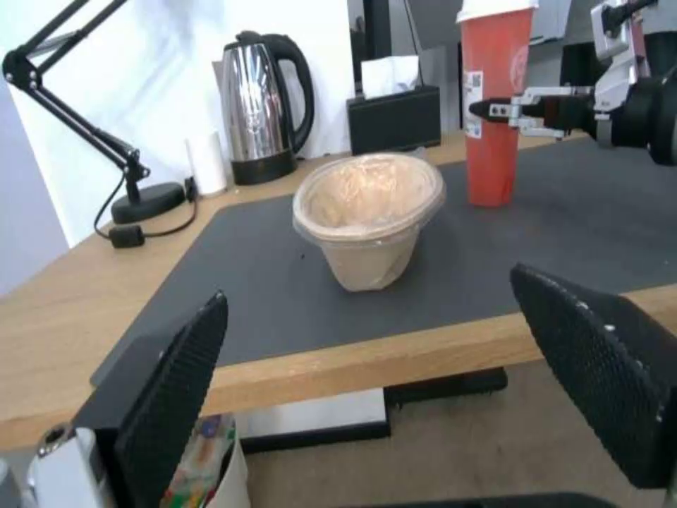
(1) depth check: point <579, 23> vs point <70, 310>, which is farther
Solution: Point <579, 23> is the more distant one.
(2) depth check: point <535, 146> vs point <218, 20>, which is farther
Solution: Point <218, 20> is the more distant one.
(3) depth check: point <121, 119> vs point <486, 425>, which is farther
Solution: Point <486, 425> is the more distant one.
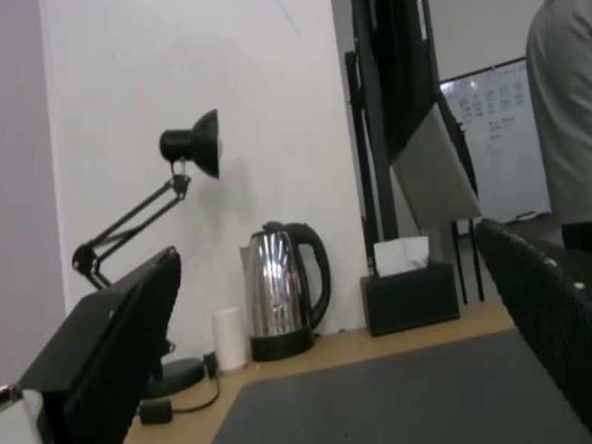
(4) depth check: the whiteboard located at <496, 143> vs point <272, 358>, which is farther
Solution: The whiteboard located at <496, 143> is the more distant one.
(5) depth check: point <29, 52> vs point <304, 355>, which is farther
Solution: Point <29, 52> is the more distant one.
(6) depth check: point <524, 151> vs point <346, 220>, which is farther
Solution: Point <524, 151> is the more distant one.
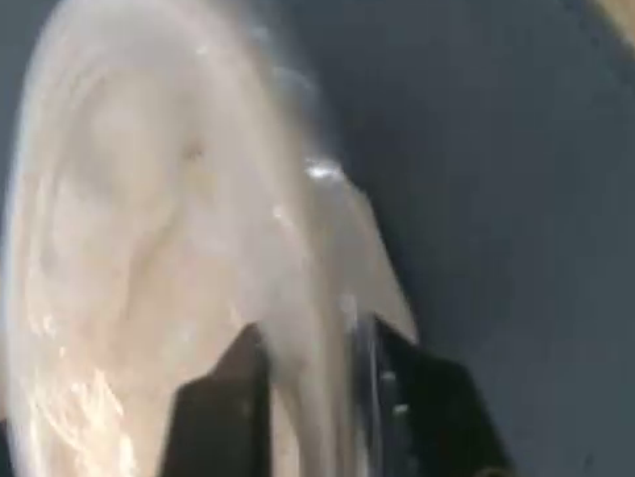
(7) depth check: point <170, 302> vs point <621, 7>, which is farther
Solution: Point <170, 302> is the more distant one.
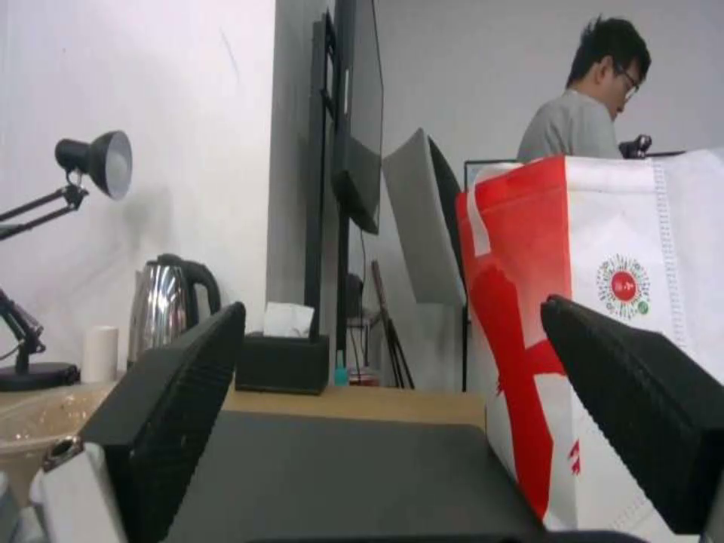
(8) depth check: point <18, 261> vs point <528, 226>, which is farther
Solution: Point <18, 261> is the more distant one.
